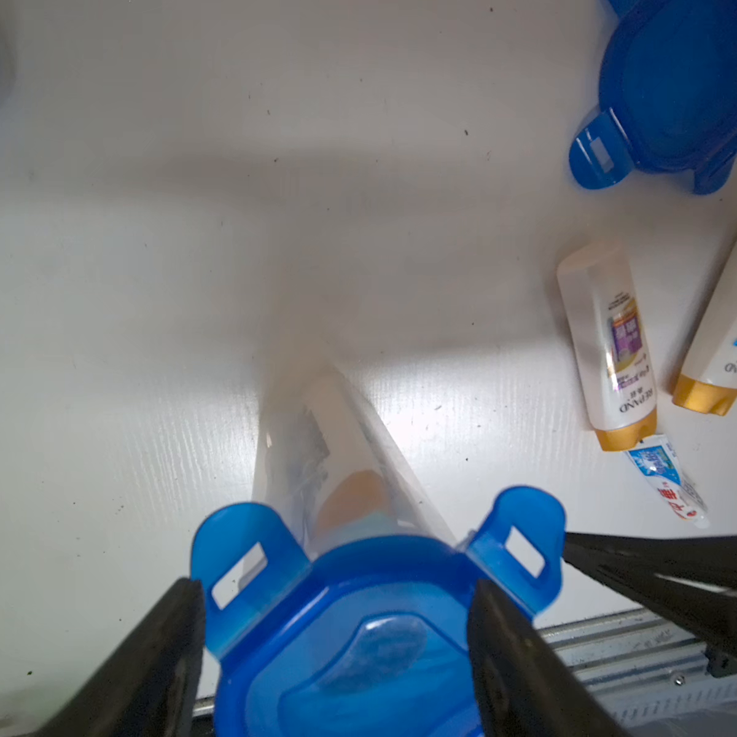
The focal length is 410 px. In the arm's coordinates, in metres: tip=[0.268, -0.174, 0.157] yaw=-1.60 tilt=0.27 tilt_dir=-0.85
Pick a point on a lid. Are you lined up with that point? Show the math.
Lid: at (361, 626)
Where the gripper would land: (337, 600)
Error right in the image ≈ 0.005 m
Error up in the image ≈ -0.008 m
Image right, in the arm's axes = (cos(yaw), sin(yaw)) = (cos(-1.60), sin(-1.60)) = (-0.029, -1.000)
Image up, in the arm's axes = (-sin(yaw), cos(yaw)) = (1.000, -0.029)
Move = error right · image right + error up · image up = 0.005 · (-0.029, -1.000) + (-0.008) · (1.000, -0.029) = (-0.008, -0.005) m
Goal = tip + move = (0.268, -0.174) + (-0.008, -0.005) = (0.260, -0.179) m
Length of the move = √((-0.008)² + (-0.005)²) = 0.009 m
Lined up (within 0.02 m)? 0.009 < 0.02, so yes
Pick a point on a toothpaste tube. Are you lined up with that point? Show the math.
Toothpaste tube: at (667, 486)
Where the gripper would land: (337, 600)
Error right in the image ≈ 0.252 m
Error up in the image ≈ -0.078 m (measured in the arm's xy plane; from this camera angle, the point appears above the landing spot)
Image right, in the arm's axes = (cos(yaw), sin(yaw)) = (cos(-1.60), sin(-1.60)) = (-0.029, -1.000)
Image up, in the arm's axes = (-sin(yaw), cos(yaw)) = (1.000, -0.029)
Move = error right · image right + error up · image up = 0.252 · (-0.029, -1.000) + (-0.078) · (1.000, -0.029) = (-0.085, -0.250) m
Goal = tip + move = (0.268, -0.174) + (-0.085, -0.250) = (0.183, -0.424) m
Length of the move = √((-0.085)² + (-0.250)²) = 0.264 m
Lined up (within 0.02 m)? 0.264 ≥ 0.02, so no
